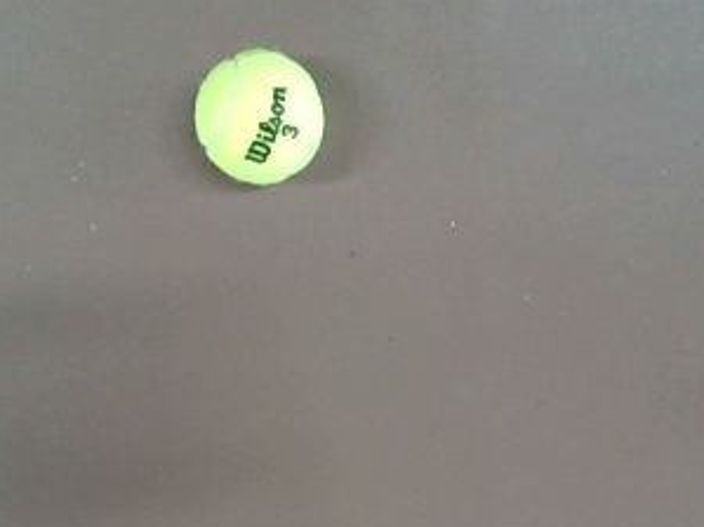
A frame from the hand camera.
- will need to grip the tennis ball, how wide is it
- Just about 6.4 centimeters.
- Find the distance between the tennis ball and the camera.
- Estimated at 45.4 centimeters.
